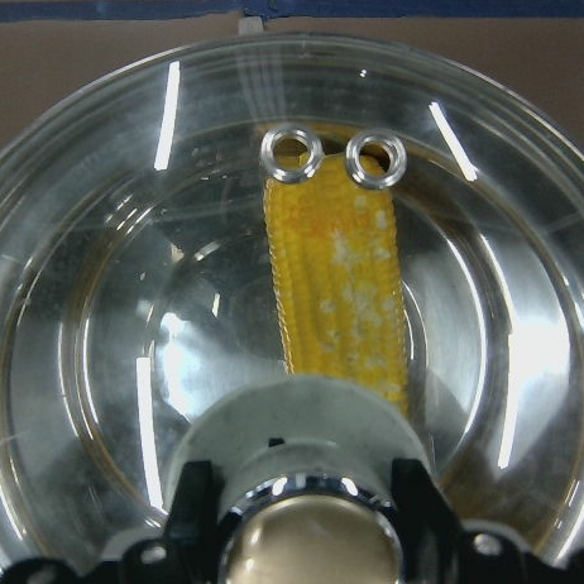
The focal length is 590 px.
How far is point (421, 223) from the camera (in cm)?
26.2
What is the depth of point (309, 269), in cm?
22.4
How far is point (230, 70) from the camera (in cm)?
20.8
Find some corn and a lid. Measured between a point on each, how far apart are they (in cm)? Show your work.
Corn: at (329, 226), depth ≈ 22.0 cm
Lid: at (94, 302), depth ≈ 26.8 cm
Gap across the image ≈ 10.5 cm
Depth gap = 26.8 − 22.0 = 4.8 cm
Distance = √(gap across the image² + depth gap²) = √(10.5² + 4.8²) = 11.5 cm
